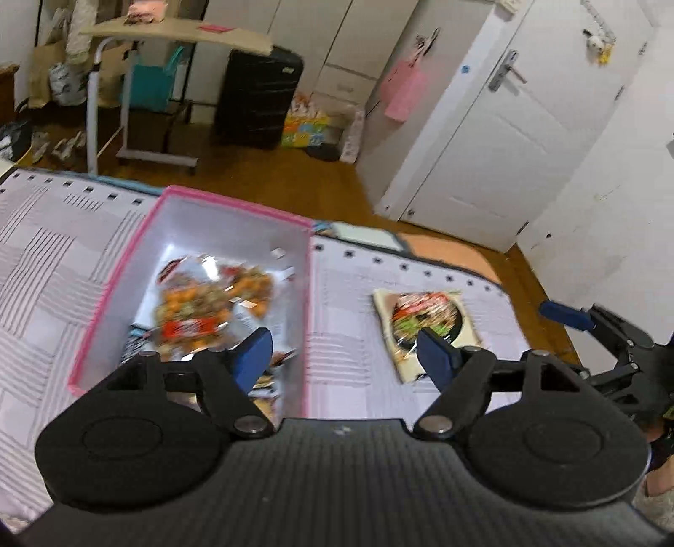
Question: Find out if the wooden floor @ <294, 176> is farther than 90 cm from the camera
Yes or no?
Answer: Yes.

Question: Depth check: is pixel <441, 258> in front of the pink box @ <191, 197> from the camera's point of view? Yes or no?
Answer: No.

Question: The black suitcase @ <257, 96> is how far from the camera? (Unit: centimeters)
Answer: 130 cm.

Question: Is the distance from the camera to the white door @ <518, 139> greater than the distance to the rolling side table @ <176, 33>? Yes or no?
Answer: Yes.

Question: If you measured straight from the pink box @ <191, 197> to the wooden floor @ <294, 176> with a ruler, what would you get? (Unit: centimeters)
Answer: 118 cm.

Question: Pixel <228, 44> — depth? (Unit: centimeters)
Answer: 63 cm.

Question: is pixel <396, 382> behind pixel <585, 118> depth-wise
Yes or no?
Answer: No.

